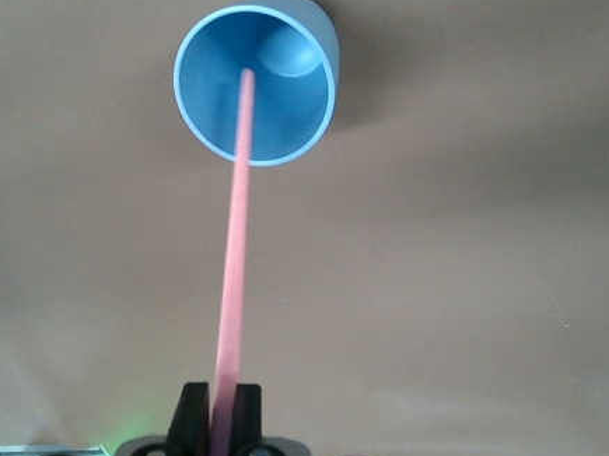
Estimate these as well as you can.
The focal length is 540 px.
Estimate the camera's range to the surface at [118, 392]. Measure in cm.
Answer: That's 56.6 centimetres.
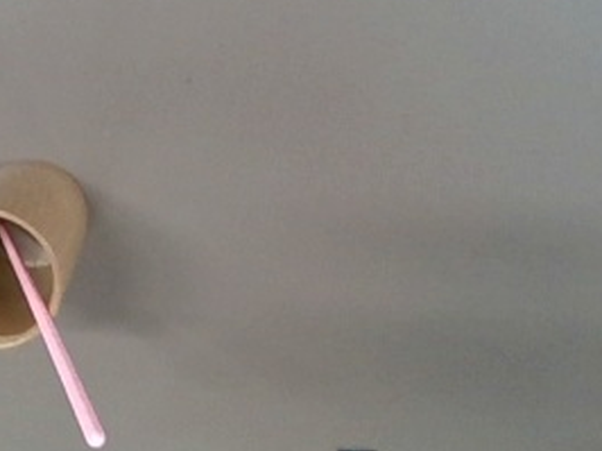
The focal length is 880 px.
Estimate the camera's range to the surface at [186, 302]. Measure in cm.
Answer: That's 61.5 centimetres.
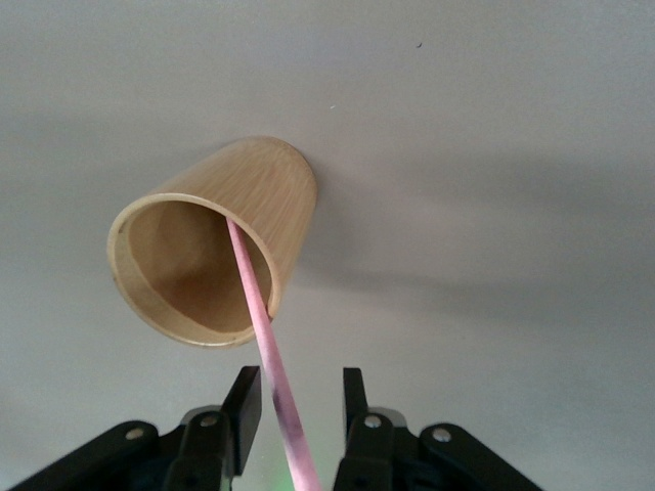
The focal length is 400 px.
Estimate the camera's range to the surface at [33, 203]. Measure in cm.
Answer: That's 31.8 centimetres.
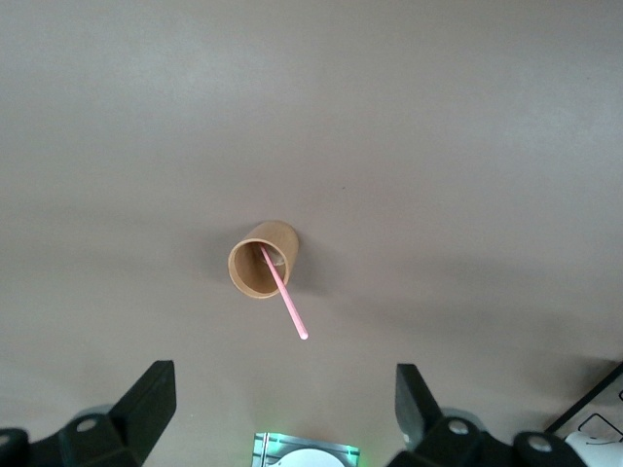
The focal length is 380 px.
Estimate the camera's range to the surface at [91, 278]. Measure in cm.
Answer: That's 64.2 centimetres.
